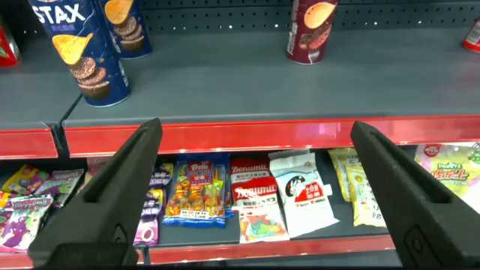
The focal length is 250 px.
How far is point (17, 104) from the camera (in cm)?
35.7
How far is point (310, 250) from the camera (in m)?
0.649
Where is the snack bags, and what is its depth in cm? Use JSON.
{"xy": [247, 199], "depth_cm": 67.0}
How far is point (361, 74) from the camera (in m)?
0.408
